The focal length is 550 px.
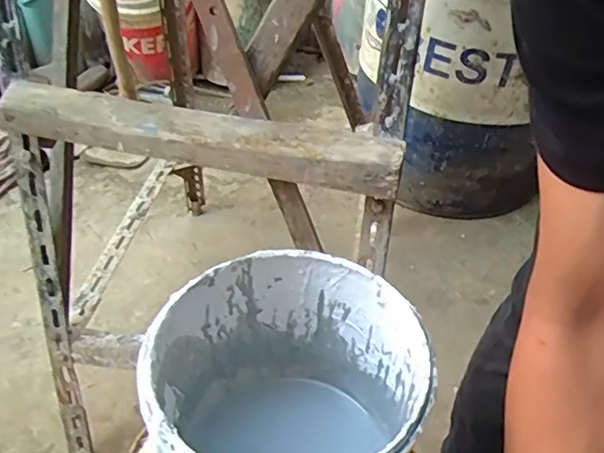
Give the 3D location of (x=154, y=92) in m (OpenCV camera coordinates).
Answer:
(-0.493, -0.449, 1.898)

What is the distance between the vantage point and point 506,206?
5.083 ft

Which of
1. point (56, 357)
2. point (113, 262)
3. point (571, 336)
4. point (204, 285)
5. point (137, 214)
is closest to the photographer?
point (571, 336)

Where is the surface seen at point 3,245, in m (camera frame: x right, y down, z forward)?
(-0.702, 0.045, 1.341)

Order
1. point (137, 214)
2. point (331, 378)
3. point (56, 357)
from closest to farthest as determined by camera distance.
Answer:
1. point (331, 378)
2. point (56, 357)
3. point (137, 214)

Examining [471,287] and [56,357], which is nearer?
[56,357]

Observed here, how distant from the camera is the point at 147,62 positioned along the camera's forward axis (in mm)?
1925

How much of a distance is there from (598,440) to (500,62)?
1.048 metres

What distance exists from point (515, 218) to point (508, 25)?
594 mm

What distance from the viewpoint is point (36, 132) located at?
619 mm

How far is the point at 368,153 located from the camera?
1.942 ft

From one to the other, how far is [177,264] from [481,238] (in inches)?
31.11

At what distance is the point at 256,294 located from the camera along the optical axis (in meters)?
0.436

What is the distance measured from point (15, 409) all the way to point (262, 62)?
81.7 centimetres

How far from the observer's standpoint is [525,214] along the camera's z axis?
5.098 feet

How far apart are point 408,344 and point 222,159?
32.1 centimetres

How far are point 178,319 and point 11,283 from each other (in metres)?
1.036

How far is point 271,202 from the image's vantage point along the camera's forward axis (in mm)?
1557

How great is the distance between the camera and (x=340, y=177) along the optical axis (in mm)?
592

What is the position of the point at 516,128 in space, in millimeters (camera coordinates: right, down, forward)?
(517, -236, 1313)

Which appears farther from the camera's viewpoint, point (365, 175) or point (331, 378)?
point (365, 175)

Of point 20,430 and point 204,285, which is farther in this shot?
point 20,430

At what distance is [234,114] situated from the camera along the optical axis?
2.034ft
